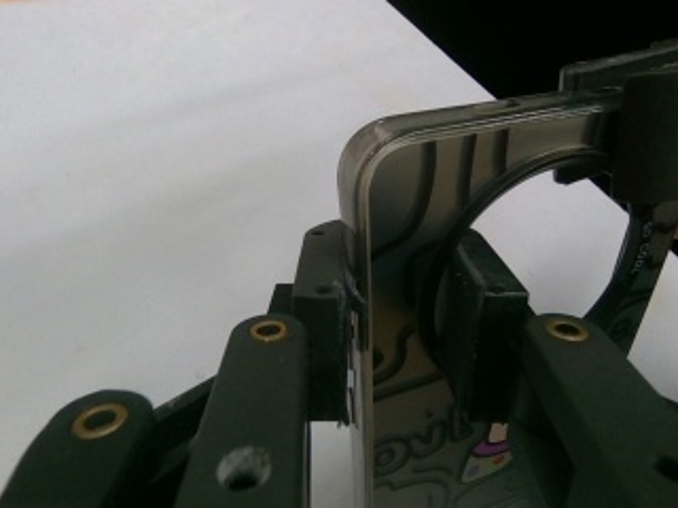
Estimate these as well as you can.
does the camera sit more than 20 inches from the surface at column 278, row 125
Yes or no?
No

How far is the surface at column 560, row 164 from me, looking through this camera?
The camera is 3.2 inches from the surface at column 560, row 164.

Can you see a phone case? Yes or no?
Yes

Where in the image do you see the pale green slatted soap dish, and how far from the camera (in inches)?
I can't find the pale green slatted soap dish in this picture.

